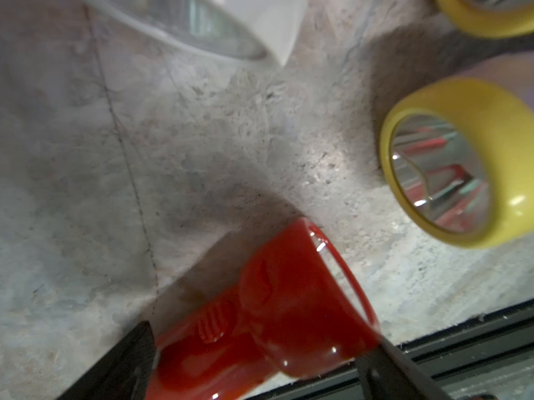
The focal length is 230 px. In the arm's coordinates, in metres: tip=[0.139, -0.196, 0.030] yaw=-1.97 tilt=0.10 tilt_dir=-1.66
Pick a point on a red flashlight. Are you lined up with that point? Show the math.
Red flashlight: pixel (284, 309)
Going straight down, the gripper lands at: (252, 328)
Offset right in the picture: about 0.009 m
Offset up in the picture: about 0.021 m
Picture right, in the arm's axes = (cos(yaw), sin(yaw)) = (cos(-1.97), sin(-1.97)) = (-0.389, -0.921)
Picture up, in the arm's axes = (-sin(yaw), cos(yaw)) = (0.921, -0.389)
Move = offset right * picture right + offset up * picture up = 0.009 * (-0.389, -0.921) + 0.021 * (0.921, -0.389) = (0.016, -0.016) m
Target = tip + move = (0.139, -0.196) + (0.016, -0.016) = (0.155, -0.212) m
Length of the move = sqrt(0.016^2 + (-0.016)^2) = 0.023 m
Lined up (within 0.02 m)? 0.023 >= 0.02, so no
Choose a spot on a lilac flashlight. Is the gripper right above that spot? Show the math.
Lilac flashlight: pixel (498, 165)
Going straight down, the gripper lands at: (252, 328)
Offset right in the picture: about 0.063 m
Offset up in the picture: about 0.068 m
Picture right, in the arm's axes = (cos(yaw), sin(yaw)) = (cos(-1.97), sin(-1.97)) = (-0.389, -0.921)
Picture up, in the arm's axes = (-sin(yaw), cos(yaw)) = (0.921, -0.389)
Move = offset right * picture right + offset up * picture up = 0.063 * (-0.389, -0.921) + 0.068 * (0.921, -0.389) = (0.038, -0.084) m
Target = tip + move = (0.139, -0.196) + (0.038, -0.084) = (0.177, -0.280) m
Length of the move = sqrt(0.038^2 + (-0.084)^2) = 0.092 m
Lined up (within 0.02 m)? 0.092 >= 0.02, so no
